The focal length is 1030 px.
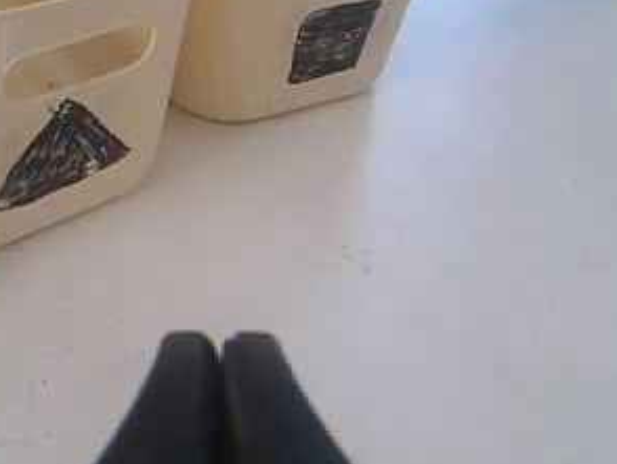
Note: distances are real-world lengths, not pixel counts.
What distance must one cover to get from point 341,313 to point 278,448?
401 mm

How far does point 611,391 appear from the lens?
487mm

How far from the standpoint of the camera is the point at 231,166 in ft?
1.842

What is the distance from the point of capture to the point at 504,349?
0.495 metres

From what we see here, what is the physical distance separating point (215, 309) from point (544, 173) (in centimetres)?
23.3

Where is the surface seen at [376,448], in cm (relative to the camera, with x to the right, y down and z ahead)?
(2.7, 8.7, 43.6)

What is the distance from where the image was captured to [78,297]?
0.467 metres

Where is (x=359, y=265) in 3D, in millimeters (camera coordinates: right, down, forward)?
(25, 16, 519)

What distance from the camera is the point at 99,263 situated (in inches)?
19.09

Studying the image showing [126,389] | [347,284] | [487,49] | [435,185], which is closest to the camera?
[126,389]

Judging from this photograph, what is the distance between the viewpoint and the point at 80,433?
1.355 feet

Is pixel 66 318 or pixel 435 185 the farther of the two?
pixel 435 185

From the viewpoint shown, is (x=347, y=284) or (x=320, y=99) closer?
(x=347, y=284)

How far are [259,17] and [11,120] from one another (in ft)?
0.524

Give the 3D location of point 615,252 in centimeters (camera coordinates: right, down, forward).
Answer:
(16.0, 1.0, 56.6)

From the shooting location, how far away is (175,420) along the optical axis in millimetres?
95

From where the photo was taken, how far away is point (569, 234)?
1.876 feet

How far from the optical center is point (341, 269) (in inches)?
20.29

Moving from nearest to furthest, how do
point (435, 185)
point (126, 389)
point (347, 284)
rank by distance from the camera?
point (126, 389) < point (347, 284) < point (435, 185)

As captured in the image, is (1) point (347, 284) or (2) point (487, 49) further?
(2) point (487, 49)

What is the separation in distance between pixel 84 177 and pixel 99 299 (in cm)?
5.8

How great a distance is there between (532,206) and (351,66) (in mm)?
127

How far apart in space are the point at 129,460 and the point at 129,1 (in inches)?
13.85
